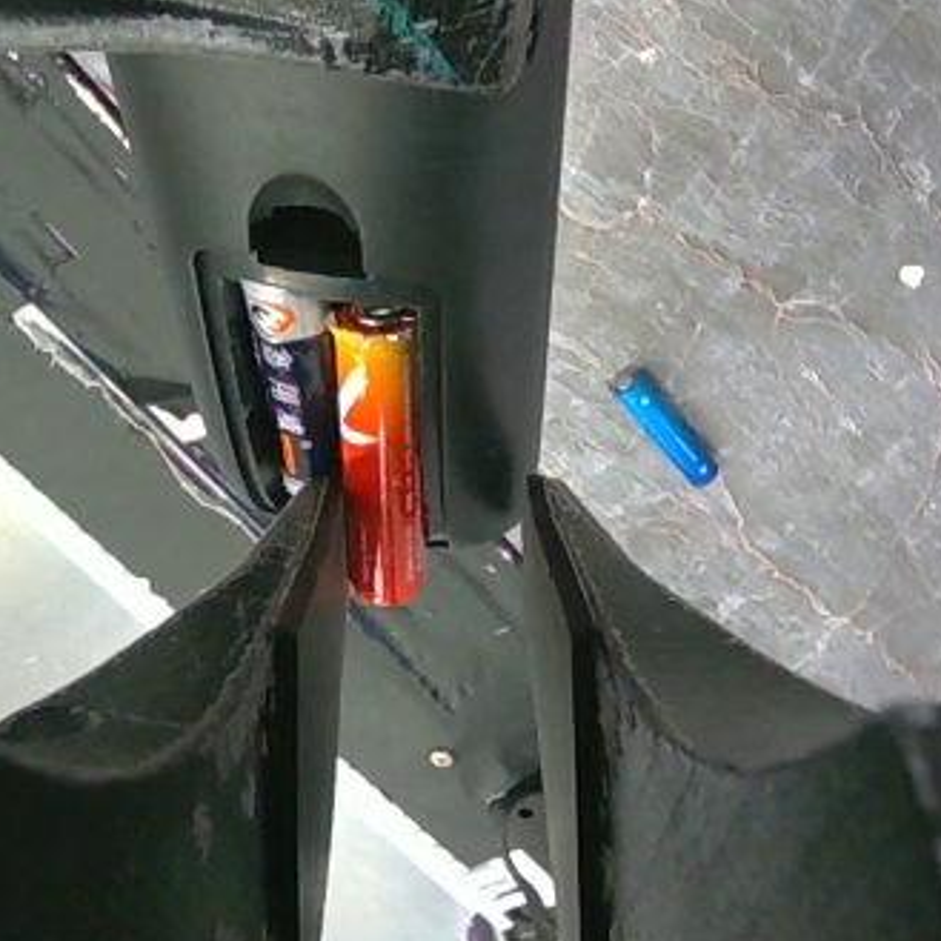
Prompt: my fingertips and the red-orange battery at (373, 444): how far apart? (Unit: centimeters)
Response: 2.0 centimeters.

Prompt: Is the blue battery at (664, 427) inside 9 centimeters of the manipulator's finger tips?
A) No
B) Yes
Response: A

